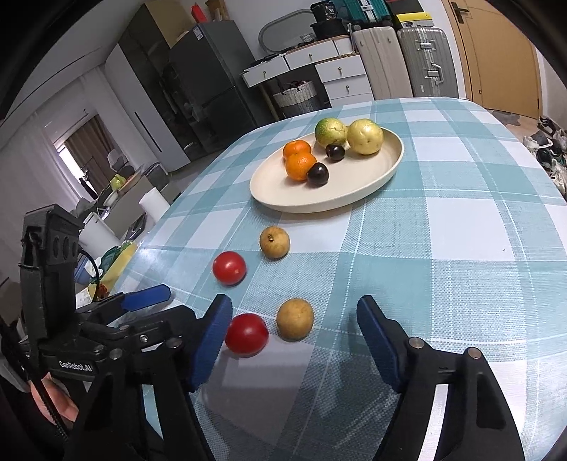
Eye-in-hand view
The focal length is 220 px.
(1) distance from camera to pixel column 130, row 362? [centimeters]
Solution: Approximately 6.1 centimeters.
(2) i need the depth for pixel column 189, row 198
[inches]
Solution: Around 17.2 inches.
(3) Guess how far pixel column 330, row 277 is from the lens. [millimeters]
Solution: The depth is 170 millimeters.
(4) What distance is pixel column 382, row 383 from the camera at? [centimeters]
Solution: It's 10.4 centimeters away.
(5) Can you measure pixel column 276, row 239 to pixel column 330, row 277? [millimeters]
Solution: Best guess: 58 millimeters.
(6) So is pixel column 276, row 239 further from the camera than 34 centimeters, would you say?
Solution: No
